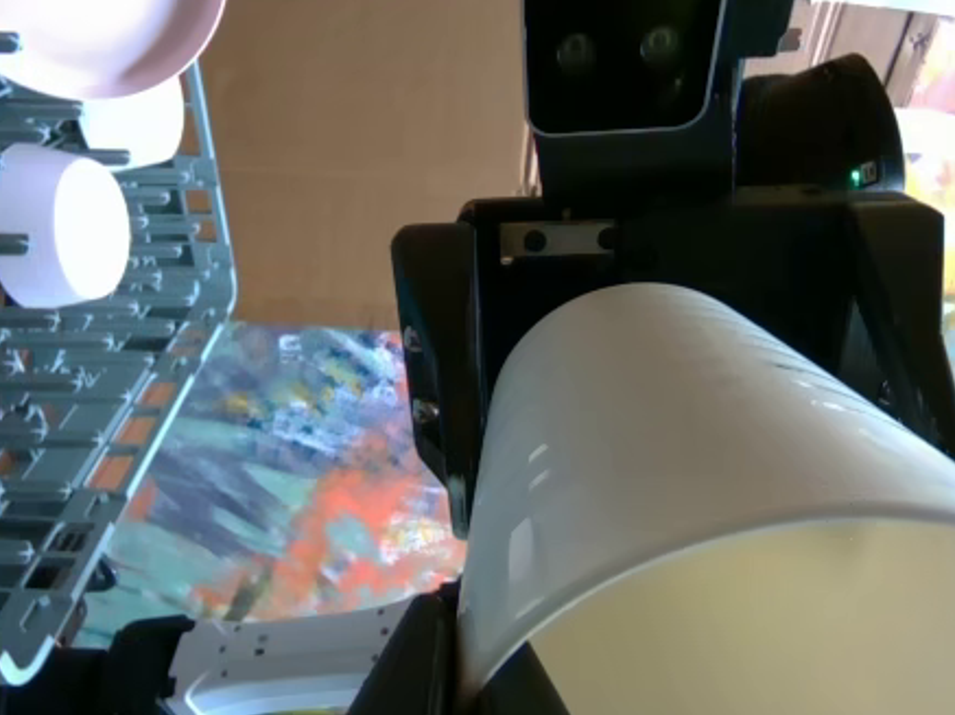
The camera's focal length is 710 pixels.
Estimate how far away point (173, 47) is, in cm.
46.1
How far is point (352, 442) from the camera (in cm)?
109.9
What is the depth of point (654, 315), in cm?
12.1
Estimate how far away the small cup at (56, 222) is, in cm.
46.9
